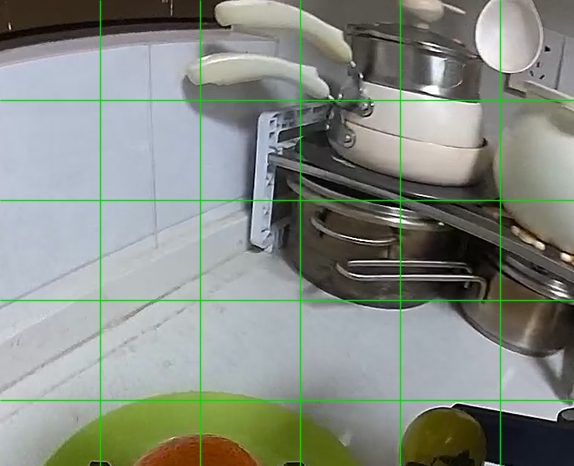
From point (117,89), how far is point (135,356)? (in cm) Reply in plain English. Just about 22.6 cm.
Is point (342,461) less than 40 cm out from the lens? yes
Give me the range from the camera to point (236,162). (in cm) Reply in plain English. Roughly 51.8 cm from the viewpoint.
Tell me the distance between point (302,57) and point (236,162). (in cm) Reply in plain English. Straight line: 14.6 cm.
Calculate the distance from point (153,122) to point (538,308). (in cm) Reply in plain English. Approximately 40.1 cm.
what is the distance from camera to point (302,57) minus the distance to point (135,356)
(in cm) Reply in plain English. Around 14.2 cm, I think.
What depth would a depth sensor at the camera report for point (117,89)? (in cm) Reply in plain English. That's 35.6 cm.
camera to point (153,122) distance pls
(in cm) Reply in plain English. That's 40.0 cm.
